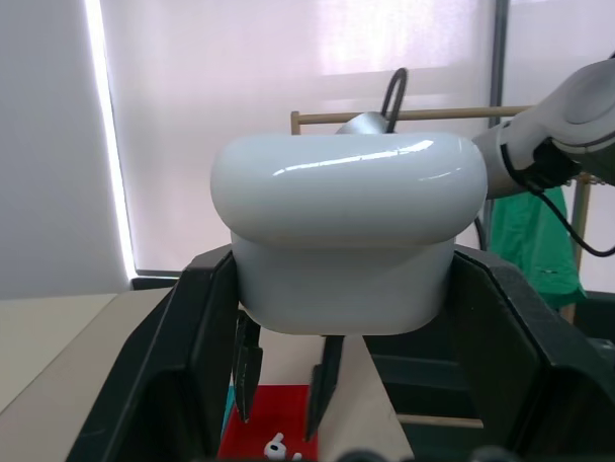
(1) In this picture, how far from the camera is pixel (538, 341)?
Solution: ~0.061 m
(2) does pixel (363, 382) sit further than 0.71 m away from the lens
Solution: no
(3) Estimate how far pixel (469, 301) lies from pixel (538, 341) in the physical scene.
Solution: ~0.023 m
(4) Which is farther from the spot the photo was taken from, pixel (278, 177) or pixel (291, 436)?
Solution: pixel (291, 436)
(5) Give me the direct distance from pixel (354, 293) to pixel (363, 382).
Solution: ~0.313 m
